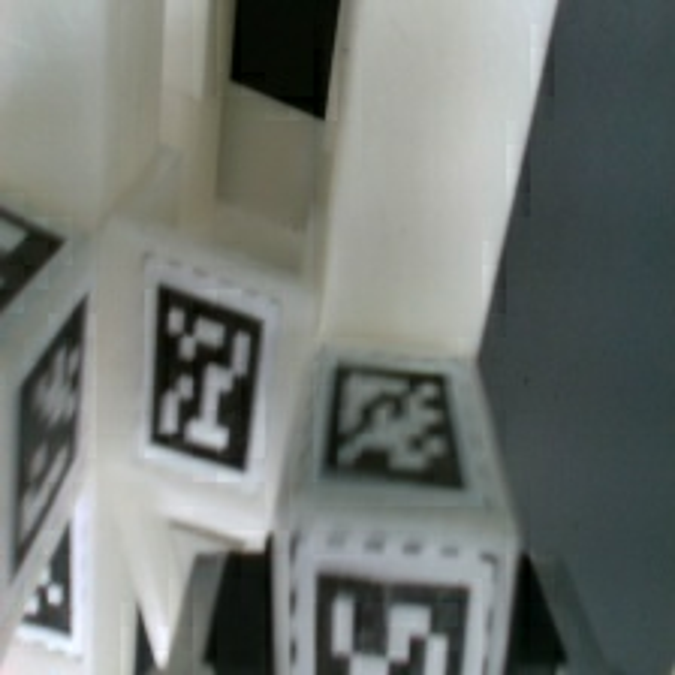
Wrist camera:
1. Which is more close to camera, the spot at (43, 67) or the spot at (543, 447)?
The spot at (43, 67)
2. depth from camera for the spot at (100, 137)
Around 8.2 cm
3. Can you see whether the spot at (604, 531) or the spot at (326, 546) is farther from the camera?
The spot at (604, 531)
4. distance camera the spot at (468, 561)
Around 6.1 cm
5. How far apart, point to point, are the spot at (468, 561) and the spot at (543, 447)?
Around 17.0 cm
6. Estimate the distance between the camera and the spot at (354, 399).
Around 7.5 cm
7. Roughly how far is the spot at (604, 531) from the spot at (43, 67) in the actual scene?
Around 23.8 cm
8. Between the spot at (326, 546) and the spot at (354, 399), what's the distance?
Around 1.8 cm
